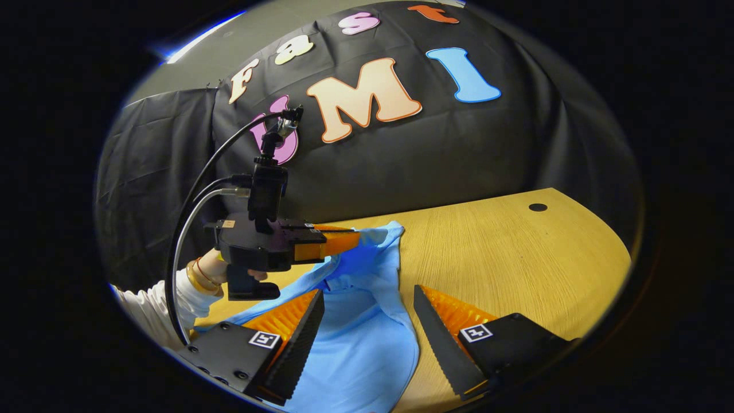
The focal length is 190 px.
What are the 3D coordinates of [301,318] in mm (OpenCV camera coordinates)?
(-42, 77, 93)

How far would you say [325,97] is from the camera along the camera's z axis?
0.54 m

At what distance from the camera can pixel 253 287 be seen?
0.535ft

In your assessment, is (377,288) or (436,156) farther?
(436,156)

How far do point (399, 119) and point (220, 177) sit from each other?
1044 millimetres

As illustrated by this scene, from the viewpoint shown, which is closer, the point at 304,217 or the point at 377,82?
the point at 377,82

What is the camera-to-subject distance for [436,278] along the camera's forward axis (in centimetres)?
27.0

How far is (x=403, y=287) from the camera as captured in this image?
273 mm

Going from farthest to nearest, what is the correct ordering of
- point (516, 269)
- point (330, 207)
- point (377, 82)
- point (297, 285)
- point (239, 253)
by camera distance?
point (330, 207), point (377, 82), point (297, 285), point (516, 269), point (239, 253)

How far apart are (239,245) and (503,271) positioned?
34.9cm

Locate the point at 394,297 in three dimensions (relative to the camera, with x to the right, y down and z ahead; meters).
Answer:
(0.040, 0.146, 0.244)

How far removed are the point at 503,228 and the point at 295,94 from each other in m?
0.87

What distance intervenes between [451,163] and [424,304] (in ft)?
1.71

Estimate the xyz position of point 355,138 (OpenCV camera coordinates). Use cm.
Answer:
(-3.9, -28.0, 57.7)

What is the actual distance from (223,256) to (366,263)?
268 millimetres

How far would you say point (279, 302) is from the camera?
0.948ft

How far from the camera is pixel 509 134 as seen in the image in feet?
1.33

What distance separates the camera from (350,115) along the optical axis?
55.0 centimetres

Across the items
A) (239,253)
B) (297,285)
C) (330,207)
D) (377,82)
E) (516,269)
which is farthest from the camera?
(330,207)

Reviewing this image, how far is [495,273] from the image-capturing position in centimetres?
22.4

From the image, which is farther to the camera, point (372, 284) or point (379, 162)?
point (379, 162)

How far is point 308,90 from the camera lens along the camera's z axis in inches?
21.55

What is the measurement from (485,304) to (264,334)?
0.25 m
